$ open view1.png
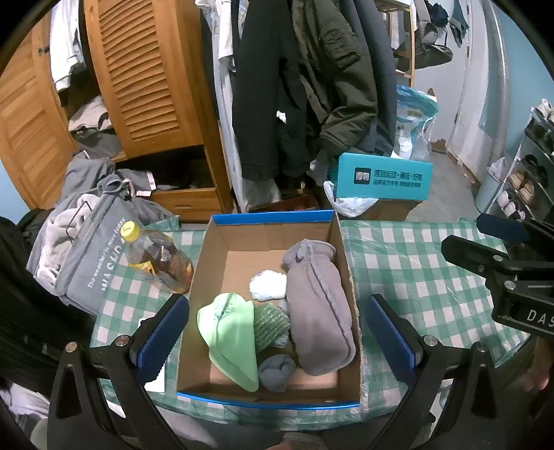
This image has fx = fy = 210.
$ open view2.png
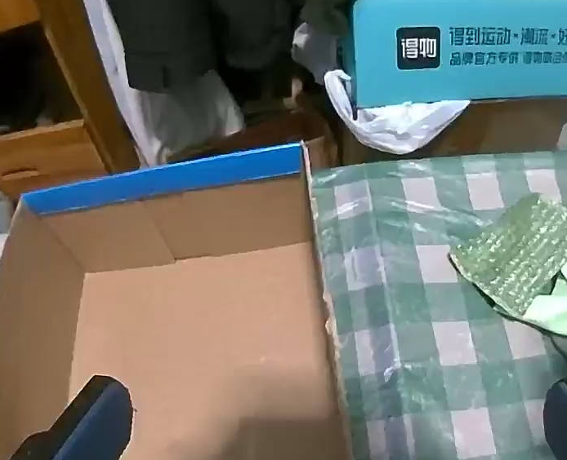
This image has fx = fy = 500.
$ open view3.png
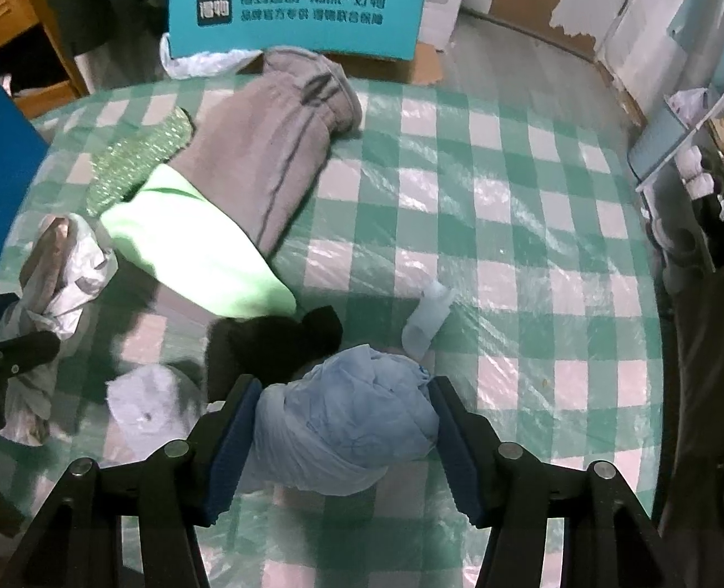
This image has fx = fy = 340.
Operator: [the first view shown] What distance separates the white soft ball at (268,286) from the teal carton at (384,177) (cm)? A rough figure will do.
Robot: The straight-line distance between the white soft ball at (268,286) and the teal carton at (384,177) is 47 centimeters.
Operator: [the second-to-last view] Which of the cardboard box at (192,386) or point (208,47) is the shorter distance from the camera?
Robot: Between the cardboard box at (192,386) and point (208,47), the one closer to the camera is the cardboard box at (192,386).
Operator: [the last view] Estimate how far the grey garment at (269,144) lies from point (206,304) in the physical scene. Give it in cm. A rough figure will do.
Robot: The vector from point (206,304) to the grey garment at (269,144) has a length of 11 centimeters.
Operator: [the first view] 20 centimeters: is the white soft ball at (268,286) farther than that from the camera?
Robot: Yes.
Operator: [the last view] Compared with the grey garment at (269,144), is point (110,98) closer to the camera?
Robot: No.
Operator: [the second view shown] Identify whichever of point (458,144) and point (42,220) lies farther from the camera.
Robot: Depth comparison of point (458,144) and point (42,220): the farther is point (458,144).
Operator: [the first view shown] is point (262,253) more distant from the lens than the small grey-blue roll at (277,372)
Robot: Yes.
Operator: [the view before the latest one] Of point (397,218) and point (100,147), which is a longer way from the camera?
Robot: Comparing point (397,218) with point (100,147), the object at greater depth is point (100,147).
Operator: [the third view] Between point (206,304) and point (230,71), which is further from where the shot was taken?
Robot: From the camera's viewpoint, the farther of point (230,71) and point (206,304) is point (230,71).
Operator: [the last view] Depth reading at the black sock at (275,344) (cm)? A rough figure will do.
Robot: The estimated depth of the black sock at (275,344) from the camera is 17 centimeters.
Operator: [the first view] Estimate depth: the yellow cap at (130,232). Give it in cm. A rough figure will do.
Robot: The distance between the lens and the yellow cap at (130,232) is 26 centimeters.
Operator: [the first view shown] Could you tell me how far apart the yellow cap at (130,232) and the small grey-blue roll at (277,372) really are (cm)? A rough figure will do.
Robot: As the crow flies, the yellow cap at (130,232) to the small grey-blue roll at (277,372) is 30 centimeters.
